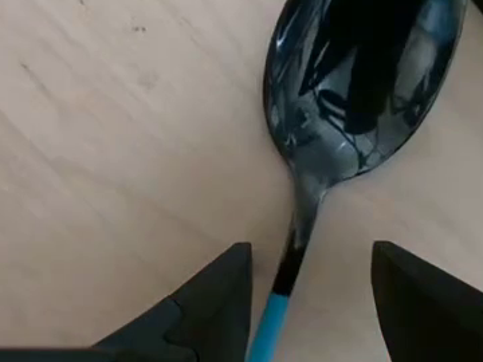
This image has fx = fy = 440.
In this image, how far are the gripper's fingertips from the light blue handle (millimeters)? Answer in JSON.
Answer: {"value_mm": 21}
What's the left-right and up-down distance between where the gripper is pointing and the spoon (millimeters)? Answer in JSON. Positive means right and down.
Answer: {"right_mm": 13, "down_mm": -54}
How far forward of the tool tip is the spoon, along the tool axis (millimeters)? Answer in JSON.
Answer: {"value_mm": 13}
